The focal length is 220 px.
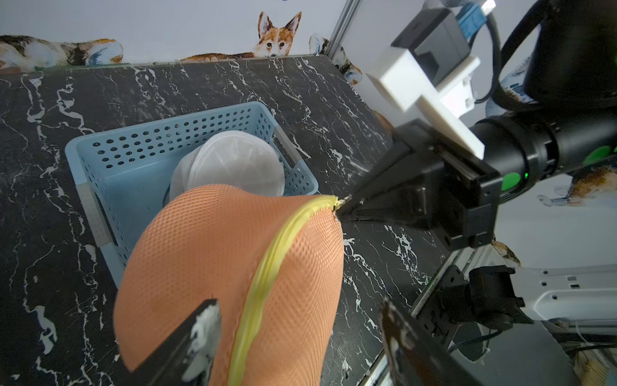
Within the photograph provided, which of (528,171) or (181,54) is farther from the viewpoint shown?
(181,54)

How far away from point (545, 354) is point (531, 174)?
0.65 meters

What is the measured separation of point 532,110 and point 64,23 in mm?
673

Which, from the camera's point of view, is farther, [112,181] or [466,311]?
[466,311]

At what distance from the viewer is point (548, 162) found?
0.17 metres

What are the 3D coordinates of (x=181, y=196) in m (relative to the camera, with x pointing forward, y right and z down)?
(0.175, -0.098, 0.006)

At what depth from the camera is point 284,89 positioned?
0.61 m

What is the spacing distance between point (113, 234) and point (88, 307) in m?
0.09

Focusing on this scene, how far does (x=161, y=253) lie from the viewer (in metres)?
0.15

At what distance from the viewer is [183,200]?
17.3 centimetres

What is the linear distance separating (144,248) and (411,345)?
170 millimetres

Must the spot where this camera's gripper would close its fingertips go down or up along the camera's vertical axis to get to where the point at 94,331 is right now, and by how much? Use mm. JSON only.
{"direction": "down", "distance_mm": 113}

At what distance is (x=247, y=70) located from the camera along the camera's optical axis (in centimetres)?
59.1

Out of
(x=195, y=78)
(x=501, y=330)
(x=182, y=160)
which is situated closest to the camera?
(x=182, y=160)

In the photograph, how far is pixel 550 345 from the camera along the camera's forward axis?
528 mm

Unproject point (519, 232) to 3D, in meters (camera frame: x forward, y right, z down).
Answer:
(0.574, 0.582, 0.109)

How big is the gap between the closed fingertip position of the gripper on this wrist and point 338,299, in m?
0.09

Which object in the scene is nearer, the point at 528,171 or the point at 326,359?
the point at 528,171

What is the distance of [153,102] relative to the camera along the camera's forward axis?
17.25 inches

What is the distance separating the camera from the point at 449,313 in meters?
0.45

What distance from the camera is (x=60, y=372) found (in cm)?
23.8

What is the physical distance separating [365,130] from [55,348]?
723 mm

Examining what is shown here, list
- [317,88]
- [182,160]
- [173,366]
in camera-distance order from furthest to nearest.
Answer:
[317,88] → [182,160] → [173,366]

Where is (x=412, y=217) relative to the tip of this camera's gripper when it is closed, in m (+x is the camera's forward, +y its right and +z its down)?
(0.103, 0.101, -0.026)

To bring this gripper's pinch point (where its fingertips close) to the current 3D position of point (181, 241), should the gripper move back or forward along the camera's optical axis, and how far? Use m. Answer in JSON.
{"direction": "forward", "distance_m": 0.063}

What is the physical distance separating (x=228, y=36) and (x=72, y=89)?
0.35 meters

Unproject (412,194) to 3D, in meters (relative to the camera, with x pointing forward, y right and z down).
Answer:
(0.182, 0.094, 0.005)
